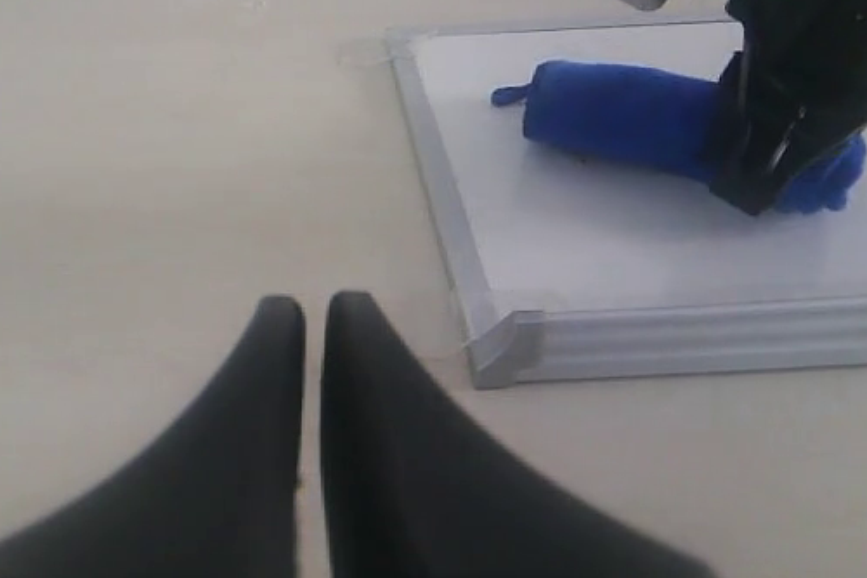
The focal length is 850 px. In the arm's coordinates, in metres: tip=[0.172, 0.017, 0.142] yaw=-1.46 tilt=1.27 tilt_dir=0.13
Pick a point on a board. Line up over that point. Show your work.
Board: at (599, 233)
Going straight down, the gripper lands: below the picture
Offset right in the picture ≈ 0.123 m
Offset up in the picture ≈ 0.224 m
Picture right, in the arm's axes = (cos(yaw), sin(yaw)) = (cos(-1.46), sin(-1.46)) = (0.111, -0.994)
Picture up, in the arm's axes = (-sin(yaw), cos(yaw)) = (0.994, 0.111)
Move = offset right × picture right + offset up × picture up = 0.123 × (0.111, -0.994) + 0.224 × (0.994, 0.111) = (0.236, -0.097) m
Goal = tip + move = (0.172, 0.017) + (0.236, -0.097) = (0.408, -0.080) m
Distance to move = √(0.236² + (-0.097)²) = 0.255 m
Lined up to begin with (within 0.02 m)? 0.255 ≥ 0.02, so no
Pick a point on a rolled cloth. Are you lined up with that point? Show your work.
Rolled cloth: at (625, 115)
Going straight down, the gripper lands: below the picture
Offset right in the picture ≈ 0.144 m
Offset up in the picture ≈ 0.277 m
Picture right, in the arm's axes = (cos(yaw), sin(yaw)) = (cos(-1.46), sin(-1.46)) = (0.111, -0.994)
Picture up, in the arm's axes = (-sin(yaw), cos(yaw)) = (0.994, 0.111)
Move = offset right × picture right + offset up × picture up = 0.144 × (0.111, -0.994) + 0.277 × (0.994, 0.111) = (0.291, -0.112) m
Goal = tip + move = (0.172, 0.017) + (0.291, -0.112) = (0.463, -0.095) m
Distance to move = √(0.291² + (-0.112)²) = 0.312 m
Lined up (within 0.02 m)? 0.312 ≥ 0.02, so no
